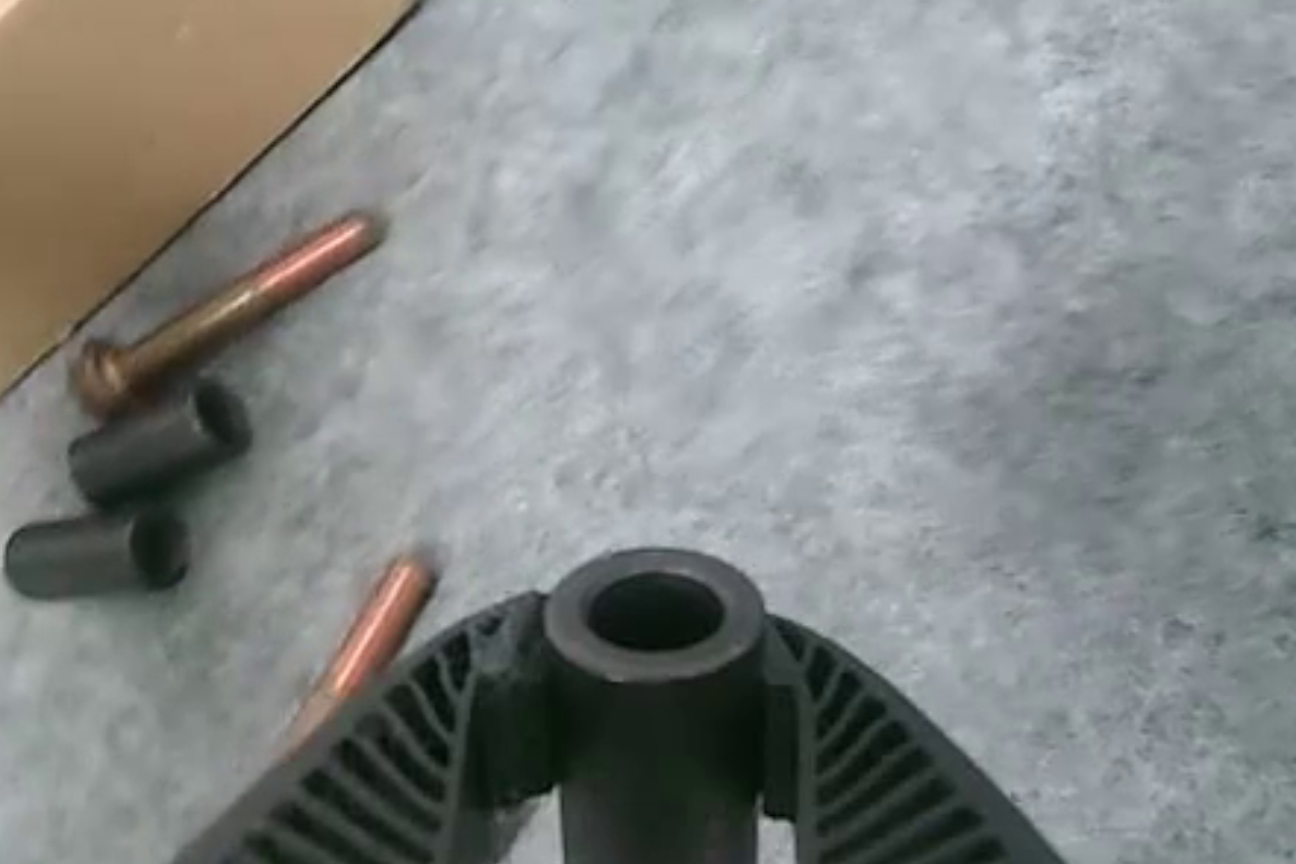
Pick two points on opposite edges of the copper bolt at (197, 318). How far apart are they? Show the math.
Physical span ≈ 7.3 cm
Edges: (78, 393), (367, 212)
Apparent span = √((367 - 78)² + (393 - 212)²) = 341 px
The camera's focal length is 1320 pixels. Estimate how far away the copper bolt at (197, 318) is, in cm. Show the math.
Distance = focal length · physical span / apparent span = 1320 · 7.3 / 341 = 28.3 cm
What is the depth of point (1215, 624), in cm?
20.7
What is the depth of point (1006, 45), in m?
0.248
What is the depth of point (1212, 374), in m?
0.218
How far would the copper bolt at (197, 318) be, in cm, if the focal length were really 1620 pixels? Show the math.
Distance = focal length · physical span / apparent span = 1620 · 7.3 / 341 = 34.7 cm
